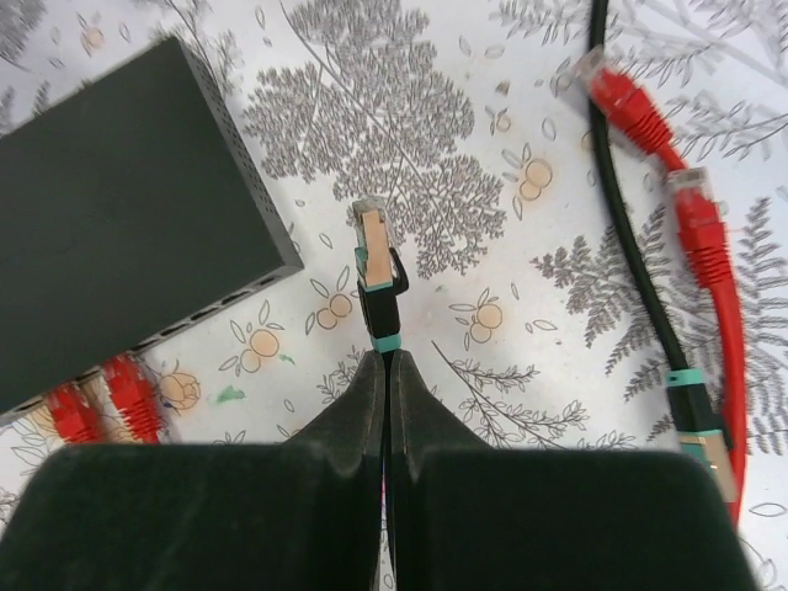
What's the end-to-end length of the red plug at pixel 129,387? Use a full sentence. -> The object referred to as the red plug at pixel 129,387 is roughly 4 centimetres long.
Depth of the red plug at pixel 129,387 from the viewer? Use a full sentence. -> The red plug at pixel 129,387 appears at a camera distance of 19 centimetres.
